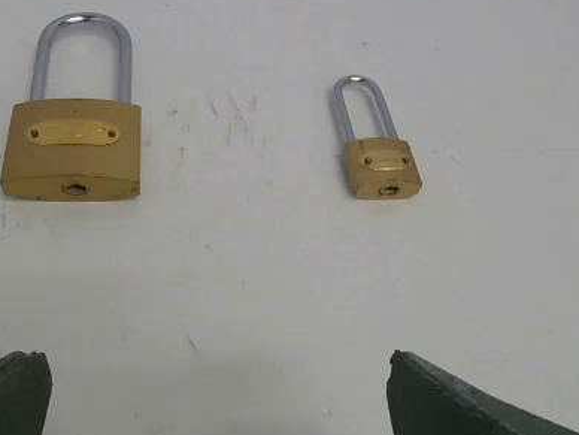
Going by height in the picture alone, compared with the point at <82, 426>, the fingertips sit higher.
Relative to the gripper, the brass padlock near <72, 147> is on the left.
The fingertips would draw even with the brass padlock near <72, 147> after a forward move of 5 inches.
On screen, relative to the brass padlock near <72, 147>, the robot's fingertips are lower.
